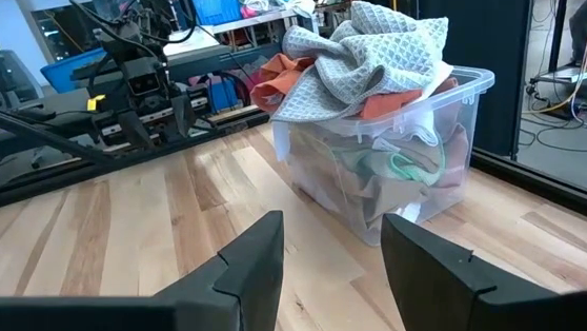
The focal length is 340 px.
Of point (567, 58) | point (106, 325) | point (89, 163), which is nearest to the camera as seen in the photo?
point (106, 325)

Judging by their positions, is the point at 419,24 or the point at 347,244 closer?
the point at 419,24

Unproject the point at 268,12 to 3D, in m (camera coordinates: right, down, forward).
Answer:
(-0.186, -1.158, 2.580)

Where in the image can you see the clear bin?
(463, 134)

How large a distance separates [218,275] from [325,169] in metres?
0.333

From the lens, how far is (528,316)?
0.047 meters

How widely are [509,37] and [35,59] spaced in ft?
15.505

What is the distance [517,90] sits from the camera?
1838mm

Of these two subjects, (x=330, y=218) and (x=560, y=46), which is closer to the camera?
(x=330, y=218)

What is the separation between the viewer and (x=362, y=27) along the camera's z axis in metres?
0.343

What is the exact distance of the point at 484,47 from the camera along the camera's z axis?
178.3 cm

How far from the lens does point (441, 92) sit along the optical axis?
342mm

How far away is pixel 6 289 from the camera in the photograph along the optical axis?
0.421m

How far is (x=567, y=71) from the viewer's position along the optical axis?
280.1cm

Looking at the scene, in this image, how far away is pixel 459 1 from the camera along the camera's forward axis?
1720mm

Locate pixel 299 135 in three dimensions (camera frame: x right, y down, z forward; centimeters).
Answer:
(0.8, -3.7, 42.6)

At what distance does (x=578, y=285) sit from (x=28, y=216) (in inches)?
30.18

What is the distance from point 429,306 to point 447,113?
0.292 meters
